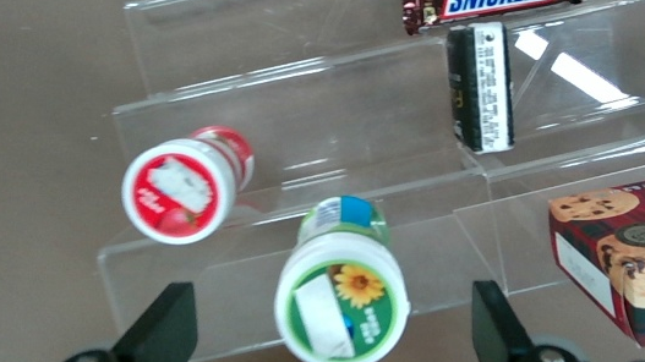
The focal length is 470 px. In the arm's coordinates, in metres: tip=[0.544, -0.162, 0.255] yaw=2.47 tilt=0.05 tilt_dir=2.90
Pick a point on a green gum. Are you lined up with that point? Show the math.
Green gum: pixel (342, 302)
Where the gripper would land: (338, 242)
Error right in the picture ≈ 0.001 m
Error up in the picture ≈ -0.022 m
Picture right, in the arm's axes = (cos(yaw), sin(yaw)) = (cos(2.47), sin(2.47)) = (-0.783, 0.622)
Picture up, in the arm's axes = (-sin(yaw), cos(yaw)) = (-0.622, -0.783)
Move = error right * picture right + error up * picture up = 0.001 * (-0.783, 0.622) + (-0.022) * (-0.622, -0.783) = (0.013, 0.018) m
Target = tip + move = (0.544, -0.162) + (0.013, 0.018) = (0.557, -0.144) m
Length of the move = sqrt(0.013^2 + 0.018^2) = 0.022 m
Lined up (within 0.02 m)? 0.022 >= 0.02, so no
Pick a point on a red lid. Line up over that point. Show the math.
Red lid: pixel (179, 190)
Where the gripper would land: (338, 242)
Error right in the picture ≈ -0.083 m
Error up in the picture ≈ 0.011 m
Picture right, in the arm's axes = (cos(yaw), sin(yaw)) = (cos(2.47), sin(2.47)) = (-0.783, 0.622)
Picture up, in the arm's axes = (-sin(yaw), cos(yaw)) = (-0.622, -0.783)
Move = error right * picture right + error up * picture up = -0.083 * (-0.783, 0.622) + 0.011 * (-0.622, -0.783) = (0.058, -0.060) m
Target = tip + move = (0.544, -0.162) + (0.058, -0.060) = (0.602, -0.222) m
Length of the move = sqrt(0.058^2 + (-0.060)^2) = 0.083 m
Lined up already (within 0.02 m)? 0.083 >= 0.02, so no
